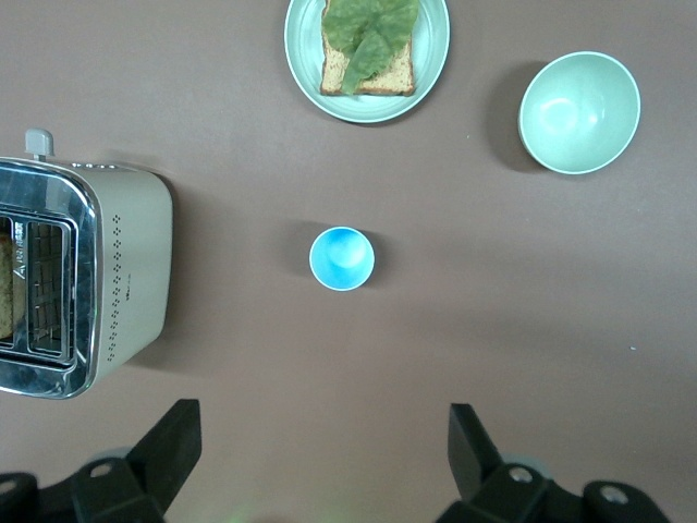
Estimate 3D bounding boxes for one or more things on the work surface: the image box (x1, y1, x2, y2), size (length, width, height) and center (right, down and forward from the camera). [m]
1. mint green bowl: [518, 51, 640, 174]; [0.134, 0.127, 0.049]; [0.272, -0.176, 0.511] m
2. blue cup: [309, 227, 375, 291]; [0.079, 0.079, 0.045]; [-0.008, -0.006, 0.562] m

